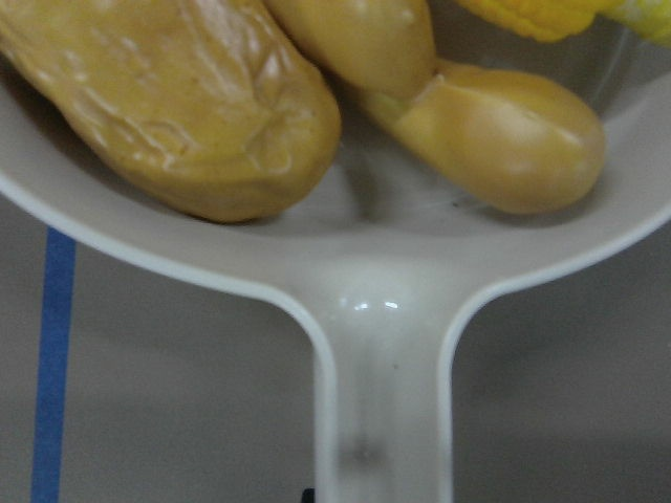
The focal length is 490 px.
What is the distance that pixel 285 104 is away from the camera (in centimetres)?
11.1

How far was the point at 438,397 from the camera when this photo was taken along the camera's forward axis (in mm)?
105

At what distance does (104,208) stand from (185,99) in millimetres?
29

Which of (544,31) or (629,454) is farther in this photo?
(629,454)

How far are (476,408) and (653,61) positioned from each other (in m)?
0.130

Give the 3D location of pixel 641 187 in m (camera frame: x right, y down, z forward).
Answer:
(0.075, -0.017, 0.120)

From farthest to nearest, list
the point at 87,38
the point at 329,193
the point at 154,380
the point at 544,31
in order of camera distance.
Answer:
the point at 154,380
the point at 329,193
the point at 544,31
the point at 87,38

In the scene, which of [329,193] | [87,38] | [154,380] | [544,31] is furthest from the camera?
[154,380]

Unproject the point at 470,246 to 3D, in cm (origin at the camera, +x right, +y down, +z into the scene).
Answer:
(3.5, -0.2, 12.8)

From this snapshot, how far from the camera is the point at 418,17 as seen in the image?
112 mm

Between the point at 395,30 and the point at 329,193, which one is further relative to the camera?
the point at 329,193

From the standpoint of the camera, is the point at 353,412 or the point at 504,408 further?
the point at 504,408

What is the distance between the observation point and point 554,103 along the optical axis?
0.115 metres

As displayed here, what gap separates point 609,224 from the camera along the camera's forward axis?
11.4cm

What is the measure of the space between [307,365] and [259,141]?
0.095 m

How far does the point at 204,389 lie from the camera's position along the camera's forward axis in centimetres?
17.6

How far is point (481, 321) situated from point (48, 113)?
0.149 metres

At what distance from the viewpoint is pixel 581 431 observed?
0.611ft

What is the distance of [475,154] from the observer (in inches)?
4.63

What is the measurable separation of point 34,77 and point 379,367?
0.099m

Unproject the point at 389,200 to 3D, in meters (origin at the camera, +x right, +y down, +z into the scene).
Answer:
(0.017, -0.017, 0.154)

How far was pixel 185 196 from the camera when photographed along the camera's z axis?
0.110 metres

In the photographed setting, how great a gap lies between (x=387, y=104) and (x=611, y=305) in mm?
120
